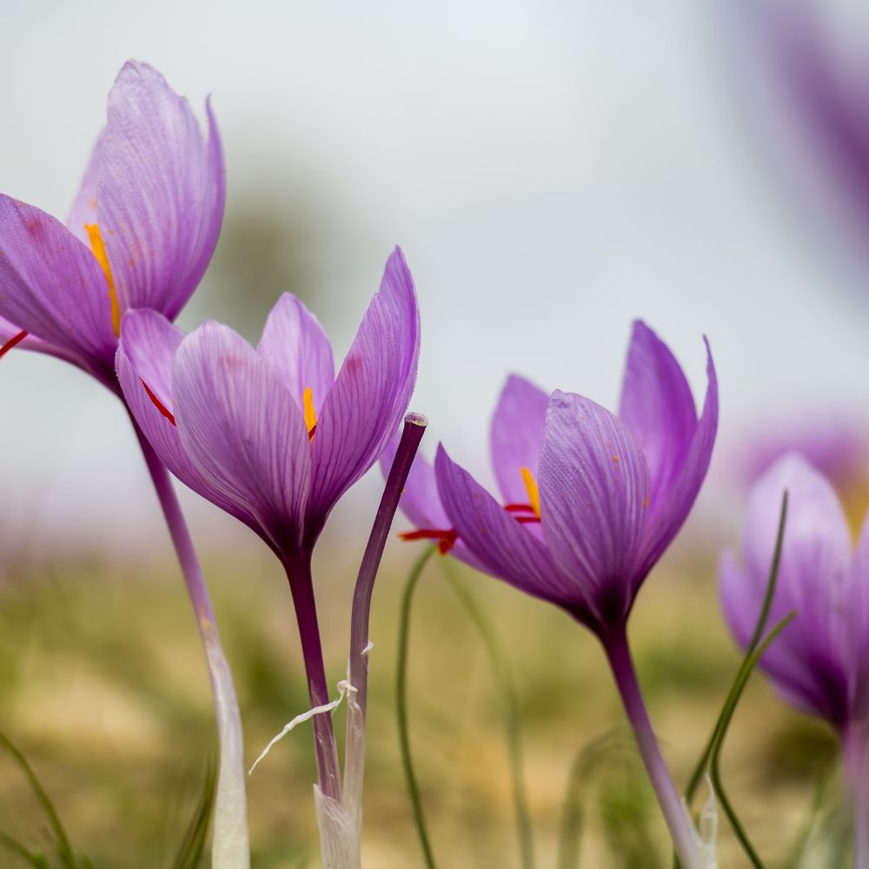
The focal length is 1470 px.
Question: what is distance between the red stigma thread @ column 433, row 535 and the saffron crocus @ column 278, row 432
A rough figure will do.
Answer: 0.03 m

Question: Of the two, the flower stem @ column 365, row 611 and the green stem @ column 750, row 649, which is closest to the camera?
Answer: The flower stem

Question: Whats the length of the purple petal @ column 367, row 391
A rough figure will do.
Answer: 0.04 m

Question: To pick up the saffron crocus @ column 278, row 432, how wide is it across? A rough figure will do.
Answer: 0.03 m

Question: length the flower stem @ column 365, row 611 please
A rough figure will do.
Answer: 0.05 m

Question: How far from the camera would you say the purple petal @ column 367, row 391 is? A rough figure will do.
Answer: 0.19 m

